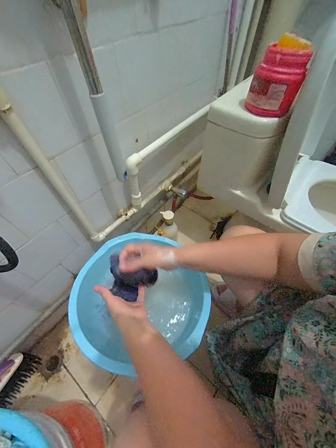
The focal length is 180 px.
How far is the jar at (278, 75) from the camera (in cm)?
38.6
